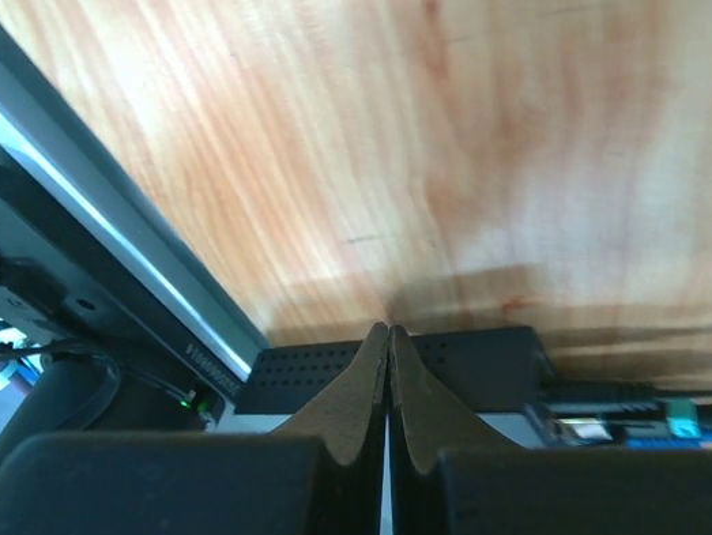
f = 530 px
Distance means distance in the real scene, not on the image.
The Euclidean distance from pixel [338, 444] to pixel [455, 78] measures 6.1 cm.
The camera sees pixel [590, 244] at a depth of 10.9 cm.
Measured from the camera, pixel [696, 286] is 11.0 cm away.
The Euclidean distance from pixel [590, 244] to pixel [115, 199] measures 12.1 cm.
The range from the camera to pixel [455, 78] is 8.9 cm.
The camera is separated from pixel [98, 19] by 10.1 cm.
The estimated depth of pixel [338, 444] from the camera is 7.2 cm.
